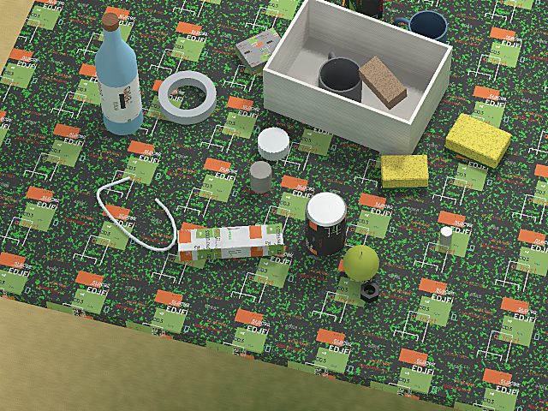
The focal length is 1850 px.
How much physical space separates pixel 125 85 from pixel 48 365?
3.042 ft

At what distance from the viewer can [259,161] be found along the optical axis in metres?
3.424

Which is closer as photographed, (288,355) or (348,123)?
(288,355)

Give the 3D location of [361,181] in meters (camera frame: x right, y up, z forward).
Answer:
(0.164, 0.044, 3.454)

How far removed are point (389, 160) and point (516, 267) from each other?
0.312 m

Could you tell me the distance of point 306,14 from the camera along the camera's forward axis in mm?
3573

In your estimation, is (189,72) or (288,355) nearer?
(288,355)

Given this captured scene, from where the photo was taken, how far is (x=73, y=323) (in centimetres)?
414.7

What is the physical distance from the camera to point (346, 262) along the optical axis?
3.303 metres

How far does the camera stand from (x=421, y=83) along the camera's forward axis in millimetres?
3576

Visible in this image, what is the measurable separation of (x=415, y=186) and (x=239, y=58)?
0.454 metres

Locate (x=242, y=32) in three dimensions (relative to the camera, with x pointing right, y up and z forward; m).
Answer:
(-0.062, 0.343, 3.656)

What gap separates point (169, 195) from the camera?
344.3 cm

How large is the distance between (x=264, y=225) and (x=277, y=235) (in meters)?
0.032

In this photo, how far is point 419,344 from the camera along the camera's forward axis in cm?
326.1

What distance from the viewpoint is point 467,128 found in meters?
3.474

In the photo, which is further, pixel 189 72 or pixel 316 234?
pixel 189 72
